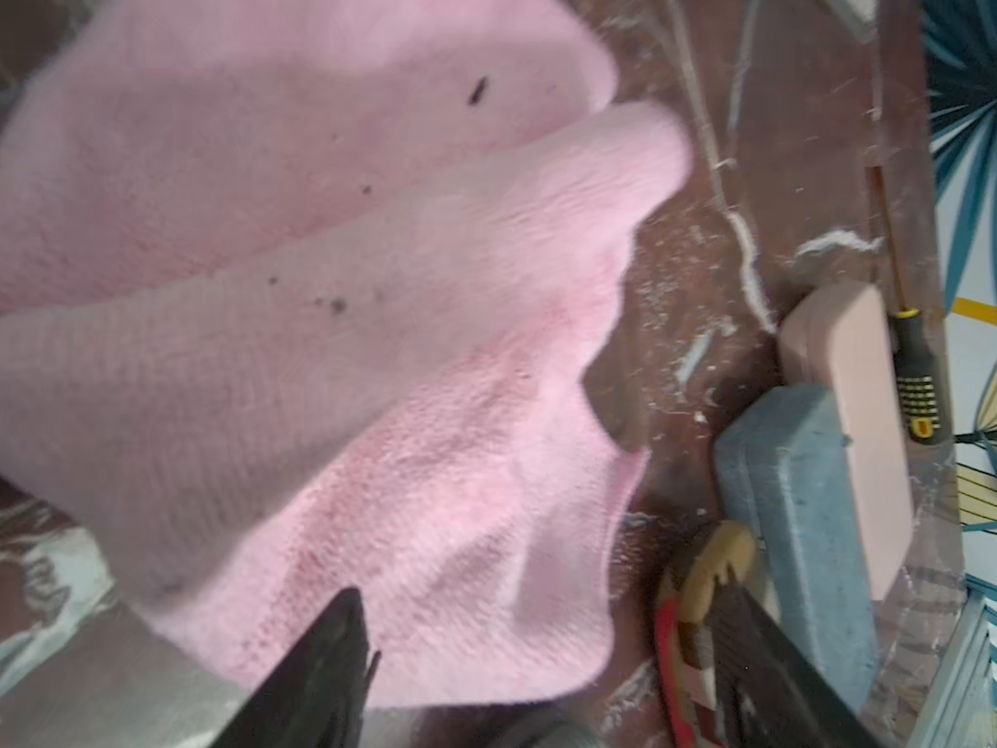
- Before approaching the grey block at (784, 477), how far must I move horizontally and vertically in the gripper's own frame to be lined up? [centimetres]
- right 10.3cm, down 8.1cm
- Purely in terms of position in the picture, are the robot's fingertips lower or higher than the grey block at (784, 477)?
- lower
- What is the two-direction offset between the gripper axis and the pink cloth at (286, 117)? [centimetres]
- left 6.2cm, up 6.3cm
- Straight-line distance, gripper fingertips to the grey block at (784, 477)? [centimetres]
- 17.2cm
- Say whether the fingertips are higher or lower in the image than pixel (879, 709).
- higher
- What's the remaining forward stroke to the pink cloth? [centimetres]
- 7.6cm
